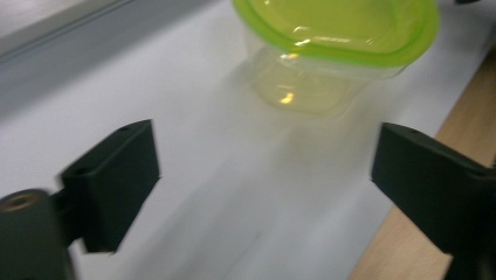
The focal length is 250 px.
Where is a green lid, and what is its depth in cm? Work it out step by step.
Location: (400, 32)
Edges: (256, 33), (435, 33)
Apparent size = 435 − 256 = 179 px
Real size ≈ 8.4 cm
Distance from the camera = focal length × real size ÷ apparent size = 250 × 8.4 ÷ 179 = 11.7 cm
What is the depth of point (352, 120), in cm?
16.9
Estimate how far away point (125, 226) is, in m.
0.076
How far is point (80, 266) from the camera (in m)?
0.115
